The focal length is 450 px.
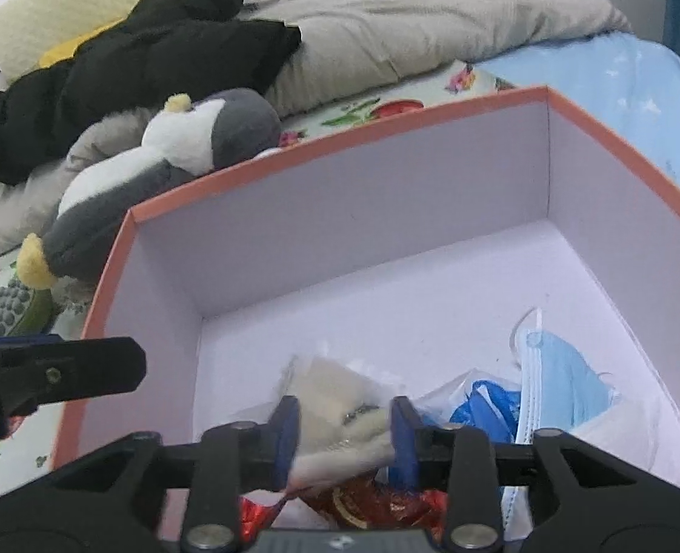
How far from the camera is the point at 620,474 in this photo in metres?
0.066

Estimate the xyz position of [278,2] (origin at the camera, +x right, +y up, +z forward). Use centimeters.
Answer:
(-13.5, 60.3, 85.0)

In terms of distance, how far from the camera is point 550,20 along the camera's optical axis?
59.6 cm

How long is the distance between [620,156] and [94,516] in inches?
10.73

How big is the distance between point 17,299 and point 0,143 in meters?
0.374

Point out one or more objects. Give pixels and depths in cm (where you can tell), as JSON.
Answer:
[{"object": "small white plush toy", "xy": [346, 455]}, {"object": "crumpled blue bag", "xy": [482, 416]}, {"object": "light blue face mask", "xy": [567, 384], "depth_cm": 18.1}, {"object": "orange box", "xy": [639, 157], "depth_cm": 19.4}]

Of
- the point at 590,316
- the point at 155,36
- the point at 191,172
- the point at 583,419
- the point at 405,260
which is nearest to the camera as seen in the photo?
the point at 583,419

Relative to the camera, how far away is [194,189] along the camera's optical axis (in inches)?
11.47

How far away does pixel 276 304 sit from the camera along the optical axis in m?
0.355

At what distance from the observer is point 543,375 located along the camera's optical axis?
181 mm

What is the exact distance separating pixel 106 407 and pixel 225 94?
37.4 centimetres

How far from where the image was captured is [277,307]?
0.353m

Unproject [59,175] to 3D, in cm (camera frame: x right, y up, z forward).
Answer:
(-42.9, 16.0, 58.3)

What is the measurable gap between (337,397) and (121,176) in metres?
0.298

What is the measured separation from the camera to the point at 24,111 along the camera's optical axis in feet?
1.905

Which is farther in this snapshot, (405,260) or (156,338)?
(405,260)

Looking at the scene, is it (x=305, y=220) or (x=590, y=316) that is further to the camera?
(x=305, y=220)

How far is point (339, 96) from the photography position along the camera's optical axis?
59.9 cm
